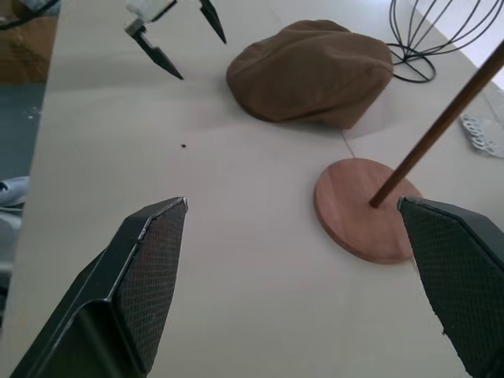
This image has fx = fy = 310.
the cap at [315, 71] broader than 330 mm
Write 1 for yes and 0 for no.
0
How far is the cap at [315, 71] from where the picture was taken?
It's about 40.6 cm away.
